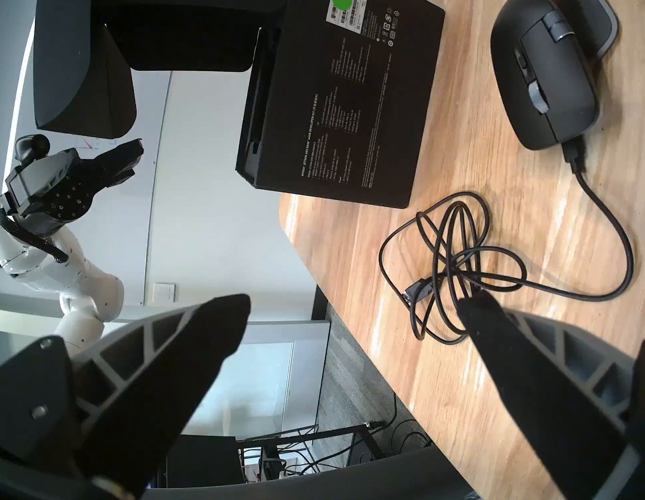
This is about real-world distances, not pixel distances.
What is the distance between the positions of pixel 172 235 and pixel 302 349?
3.882ft

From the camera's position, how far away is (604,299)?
145 millimetres

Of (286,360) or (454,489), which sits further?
(286,360)

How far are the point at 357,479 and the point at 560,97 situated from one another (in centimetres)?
53.4

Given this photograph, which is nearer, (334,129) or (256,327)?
(334,129)

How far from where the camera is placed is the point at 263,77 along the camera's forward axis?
389 millimetres

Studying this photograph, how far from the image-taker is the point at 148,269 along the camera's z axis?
1995 mm

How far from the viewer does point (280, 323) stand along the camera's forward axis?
2.317 metres

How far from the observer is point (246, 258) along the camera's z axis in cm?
218.1

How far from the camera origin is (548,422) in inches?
2.44

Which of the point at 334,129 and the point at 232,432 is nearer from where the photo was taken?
the point at 334,129

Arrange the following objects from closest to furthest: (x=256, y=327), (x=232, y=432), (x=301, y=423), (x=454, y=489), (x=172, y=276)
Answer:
(x=454, y=489) < (x=172, y=276) < (x=256, y=327) < (x=232, y=432) < (x=301, y=423)

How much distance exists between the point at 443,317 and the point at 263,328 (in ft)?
6.858

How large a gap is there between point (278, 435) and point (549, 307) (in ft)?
8.705

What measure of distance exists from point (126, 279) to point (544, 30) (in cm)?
227.8

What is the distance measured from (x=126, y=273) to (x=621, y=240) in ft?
7.447

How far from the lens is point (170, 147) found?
186.4 centimetres

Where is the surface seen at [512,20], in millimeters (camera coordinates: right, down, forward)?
(112, -135, 155)

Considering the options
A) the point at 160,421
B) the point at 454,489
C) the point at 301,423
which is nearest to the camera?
the point at 160,421

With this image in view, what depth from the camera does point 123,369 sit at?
7.3cm

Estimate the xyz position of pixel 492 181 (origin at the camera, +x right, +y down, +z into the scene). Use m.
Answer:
(0.126, -0.050, 0.222)

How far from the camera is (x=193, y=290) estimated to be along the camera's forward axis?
83.18 inches

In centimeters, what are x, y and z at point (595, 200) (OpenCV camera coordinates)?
(14.6, -2.4, 14.6)
